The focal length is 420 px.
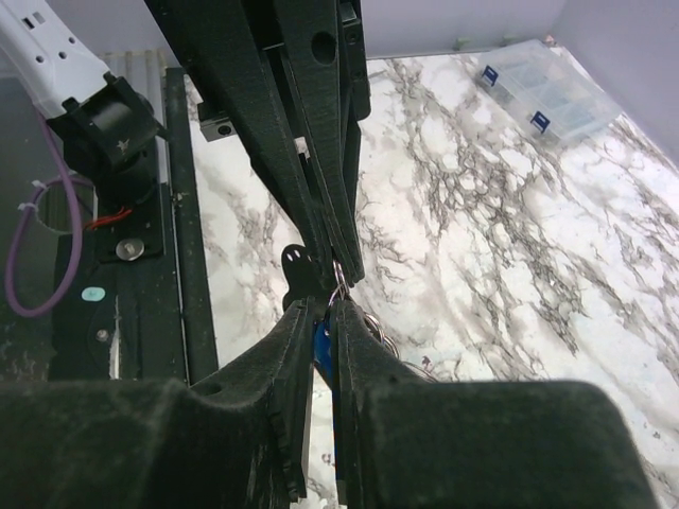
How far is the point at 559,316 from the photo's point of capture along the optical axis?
48.2 cm

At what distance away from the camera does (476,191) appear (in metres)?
0.57

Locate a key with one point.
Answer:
[324, 341]

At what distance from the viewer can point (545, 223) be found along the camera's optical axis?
55.3 cm

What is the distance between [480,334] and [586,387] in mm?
454

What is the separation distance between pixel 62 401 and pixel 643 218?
0.70 m

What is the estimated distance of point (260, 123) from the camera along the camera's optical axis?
13.7 cm

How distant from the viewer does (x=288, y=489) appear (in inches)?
3.38

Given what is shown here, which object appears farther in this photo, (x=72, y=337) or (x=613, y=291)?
(x=613, y=291)

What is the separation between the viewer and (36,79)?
35.1cm

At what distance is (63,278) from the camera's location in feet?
1.46

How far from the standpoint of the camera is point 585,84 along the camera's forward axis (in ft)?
2.19

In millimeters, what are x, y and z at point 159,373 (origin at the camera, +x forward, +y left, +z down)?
(406, 180, 114)

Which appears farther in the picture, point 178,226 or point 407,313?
point 178,226

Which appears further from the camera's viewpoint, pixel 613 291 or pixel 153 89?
pixel 153 89

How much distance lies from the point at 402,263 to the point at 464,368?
0.453 feet

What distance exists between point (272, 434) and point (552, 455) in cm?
5.1

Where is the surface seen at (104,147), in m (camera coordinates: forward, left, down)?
(0.389, 0.225, -0.104)
